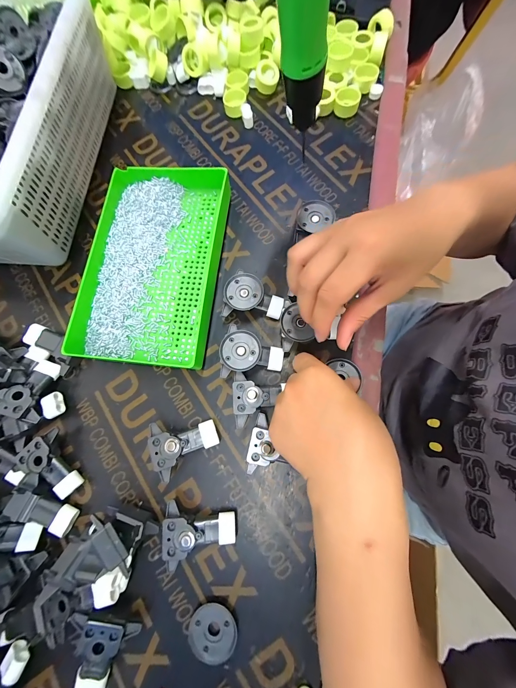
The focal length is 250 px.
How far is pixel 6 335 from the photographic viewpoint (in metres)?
0.330

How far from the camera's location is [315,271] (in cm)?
18.4

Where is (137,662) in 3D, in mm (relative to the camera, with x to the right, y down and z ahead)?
(-110, 290, 232)

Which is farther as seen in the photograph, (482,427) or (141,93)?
(141,93)

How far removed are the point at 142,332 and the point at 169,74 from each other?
0.412 m

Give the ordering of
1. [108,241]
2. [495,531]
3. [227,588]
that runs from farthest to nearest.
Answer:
[108,241]
[227,588]
[495,531]

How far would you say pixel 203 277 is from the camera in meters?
0.306

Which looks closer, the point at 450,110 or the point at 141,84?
the point at 141,84

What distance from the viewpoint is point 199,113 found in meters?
0.386

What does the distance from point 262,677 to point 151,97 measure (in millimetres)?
725

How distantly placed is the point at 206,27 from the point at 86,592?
70.9cm

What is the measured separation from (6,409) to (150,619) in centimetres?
24.7

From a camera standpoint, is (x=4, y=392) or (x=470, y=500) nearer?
(x=470, y=500)

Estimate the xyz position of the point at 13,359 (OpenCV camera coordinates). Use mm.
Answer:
(-275, 18, 286)

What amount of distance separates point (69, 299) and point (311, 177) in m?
0.356

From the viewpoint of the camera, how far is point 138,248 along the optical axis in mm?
313

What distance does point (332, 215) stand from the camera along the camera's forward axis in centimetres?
29.3

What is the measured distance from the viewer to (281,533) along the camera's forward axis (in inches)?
9.72

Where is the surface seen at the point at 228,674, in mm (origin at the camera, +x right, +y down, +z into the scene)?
(-26, 293, 225)

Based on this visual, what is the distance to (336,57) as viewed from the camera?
35.0 cm

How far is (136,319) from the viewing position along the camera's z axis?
0.979 ft

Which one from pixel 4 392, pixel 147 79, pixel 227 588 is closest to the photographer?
pixel 227 588

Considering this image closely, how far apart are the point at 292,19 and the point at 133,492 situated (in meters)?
0.408
